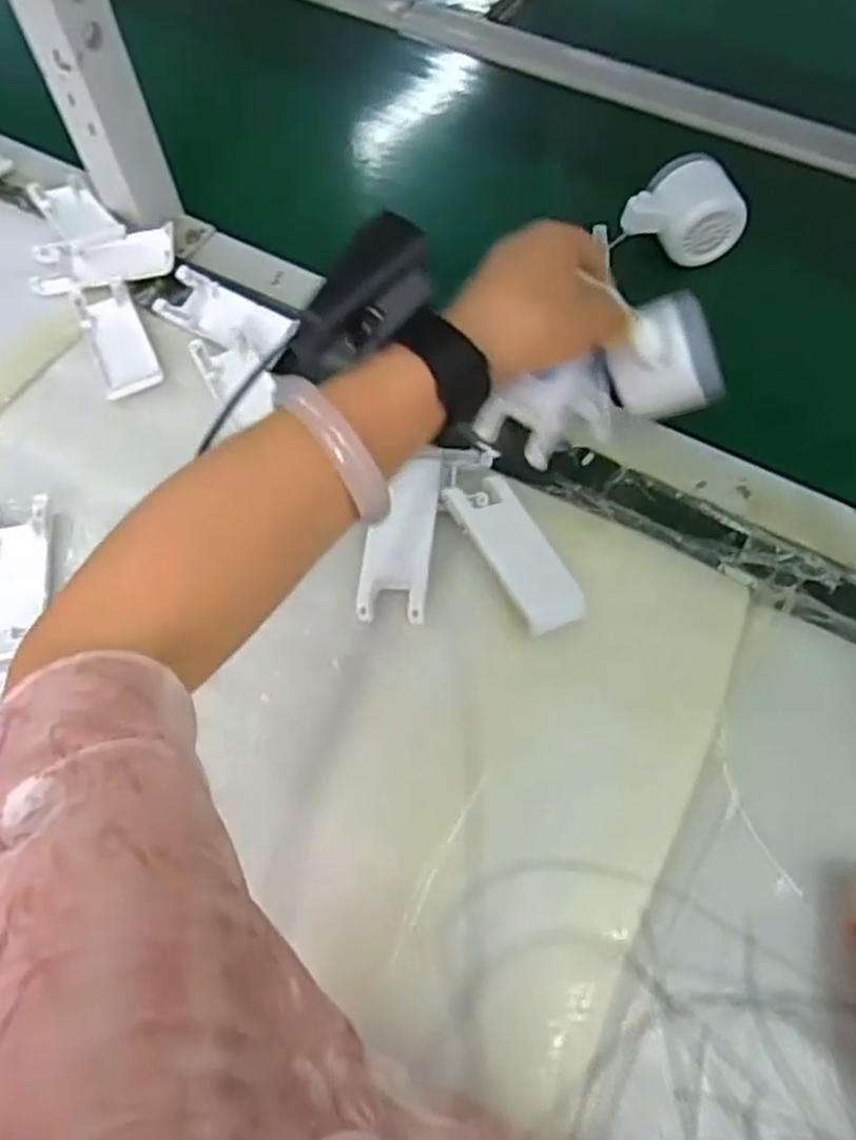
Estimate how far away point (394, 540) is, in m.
0.470
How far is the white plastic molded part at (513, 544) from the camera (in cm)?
46.9
